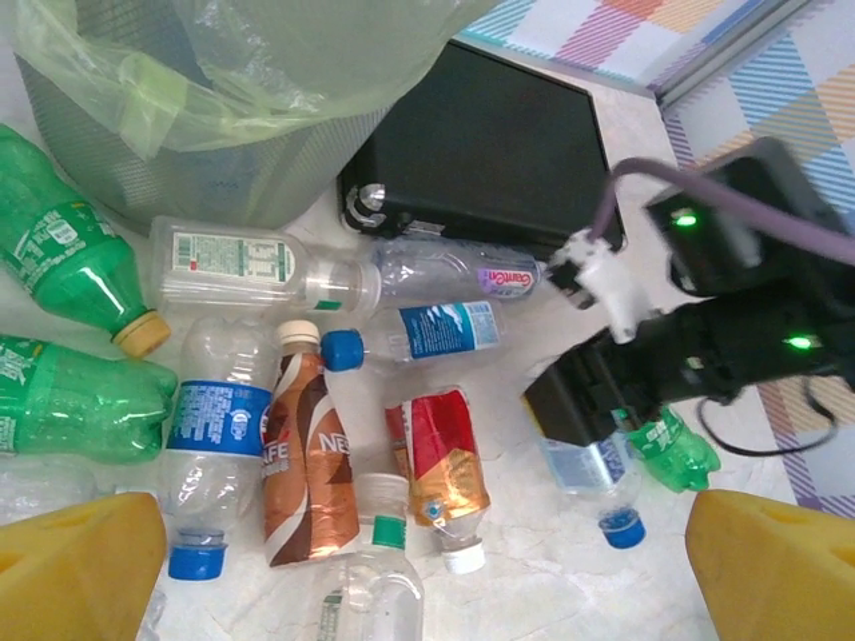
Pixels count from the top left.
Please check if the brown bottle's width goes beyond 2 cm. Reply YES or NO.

YES.

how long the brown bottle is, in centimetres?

16.0 cm, roughly.

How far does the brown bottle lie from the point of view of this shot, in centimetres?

Close to 31.7 cm.

